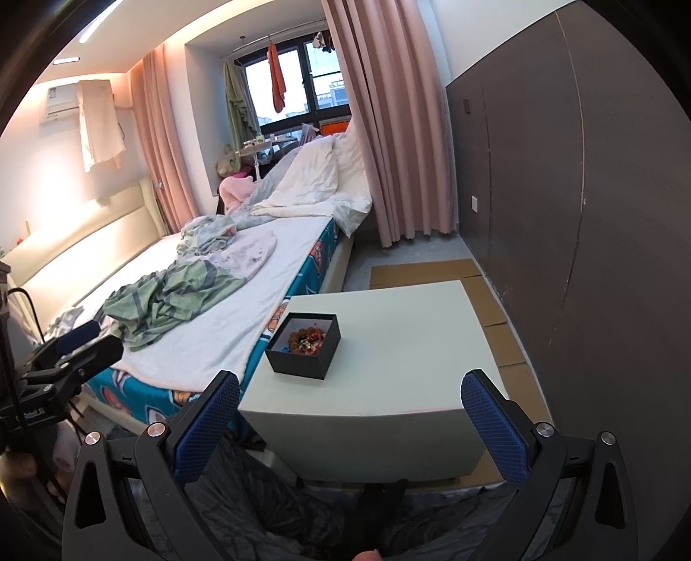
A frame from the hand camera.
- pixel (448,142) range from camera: 62 inches.
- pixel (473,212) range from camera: 60 inches.
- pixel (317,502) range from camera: 17 inches.
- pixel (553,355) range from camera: 27 inches.
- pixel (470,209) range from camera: 61 inches.
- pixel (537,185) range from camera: 27 inches.
